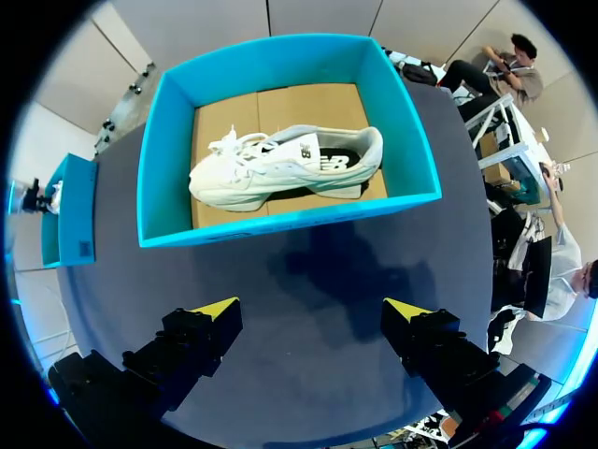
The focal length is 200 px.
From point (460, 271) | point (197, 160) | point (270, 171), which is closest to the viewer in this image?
point (270, 171)

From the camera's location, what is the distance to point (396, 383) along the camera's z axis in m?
0.321

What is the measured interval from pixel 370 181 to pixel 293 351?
33.8cm

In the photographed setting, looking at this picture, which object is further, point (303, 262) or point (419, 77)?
point (419, 77)

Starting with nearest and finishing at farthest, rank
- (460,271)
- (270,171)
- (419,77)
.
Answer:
(270,171) < (460,271) < (419,77)

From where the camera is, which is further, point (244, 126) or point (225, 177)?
point (244, 126)

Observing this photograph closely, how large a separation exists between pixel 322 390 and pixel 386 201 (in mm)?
389

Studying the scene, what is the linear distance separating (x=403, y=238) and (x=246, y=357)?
37.6 centimetres

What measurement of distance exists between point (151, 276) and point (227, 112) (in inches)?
14.66

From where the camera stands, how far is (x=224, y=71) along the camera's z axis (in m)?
0.240

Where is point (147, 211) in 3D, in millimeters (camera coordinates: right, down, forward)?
(-212, -24, 186)

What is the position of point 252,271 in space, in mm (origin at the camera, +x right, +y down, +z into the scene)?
(-100, 70, 317)

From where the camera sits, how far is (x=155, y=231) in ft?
0.662

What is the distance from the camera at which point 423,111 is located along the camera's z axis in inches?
13.91

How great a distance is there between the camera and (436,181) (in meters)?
0.197

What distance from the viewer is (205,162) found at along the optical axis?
25.7cm

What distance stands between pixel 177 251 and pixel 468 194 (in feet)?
2.086

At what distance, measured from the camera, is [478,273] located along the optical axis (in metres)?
0.343

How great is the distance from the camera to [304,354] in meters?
0.315

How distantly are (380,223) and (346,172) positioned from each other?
0.139 meters

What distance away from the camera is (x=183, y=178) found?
0.944ft

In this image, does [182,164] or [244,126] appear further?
[244,126]

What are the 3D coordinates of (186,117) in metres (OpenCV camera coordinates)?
(-0.248, -0.222, 0.282)
